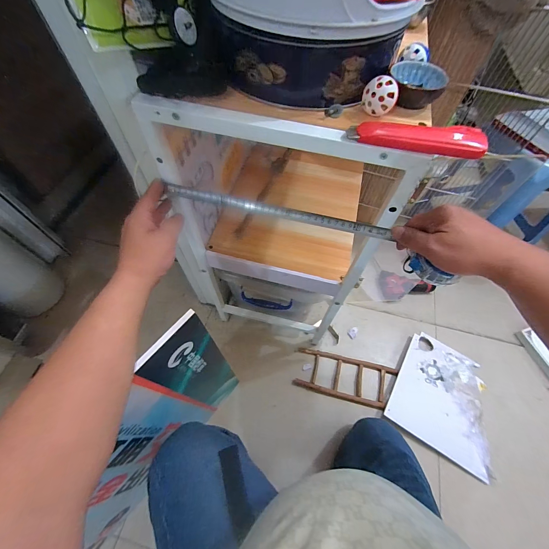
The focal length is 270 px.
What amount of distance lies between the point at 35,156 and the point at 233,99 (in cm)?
121.9

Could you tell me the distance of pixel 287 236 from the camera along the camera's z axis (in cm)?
67.5

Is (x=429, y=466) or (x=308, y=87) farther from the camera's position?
(x=429, y=466)

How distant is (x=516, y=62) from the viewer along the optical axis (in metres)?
1.217

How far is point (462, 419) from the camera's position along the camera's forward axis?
806 mm

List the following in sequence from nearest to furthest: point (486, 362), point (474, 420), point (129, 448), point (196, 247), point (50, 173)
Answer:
1. point (129, 448)
2. point (196, 247)
3. point (474, 420)
4. point (486, 362)
5. point (50, 173)

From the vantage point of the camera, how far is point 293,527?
28.9cm

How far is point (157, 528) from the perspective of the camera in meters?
0.429

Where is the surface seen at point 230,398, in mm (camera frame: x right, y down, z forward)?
(-134, 378, 832)

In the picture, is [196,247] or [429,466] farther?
[429,466]

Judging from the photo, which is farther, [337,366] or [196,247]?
[337,366]

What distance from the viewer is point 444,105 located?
2.328ft

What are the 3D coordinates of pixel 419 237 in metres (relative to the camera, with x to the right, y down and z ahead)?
(0.178, -0.045, 0.335)

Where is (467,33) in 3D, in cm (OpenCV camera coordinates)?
(42.8, -53.3, 60.4)

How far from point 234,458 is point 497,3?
0.943 m

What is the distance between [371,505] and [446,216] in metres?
0.340

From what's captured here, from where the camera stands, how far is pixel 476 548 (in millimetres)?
686

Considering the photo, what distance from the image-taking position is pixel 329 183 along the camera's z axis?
795mm

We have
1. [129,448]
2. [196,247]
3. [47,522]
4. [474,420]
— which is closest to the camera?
[47,522]

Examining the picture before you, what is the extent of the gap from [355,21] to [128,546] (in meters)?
1.102

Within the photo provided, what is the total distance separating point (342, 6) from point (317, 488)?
519mm

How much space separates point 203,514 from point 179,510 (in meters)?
0.038

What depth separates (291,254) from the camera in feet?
2.173
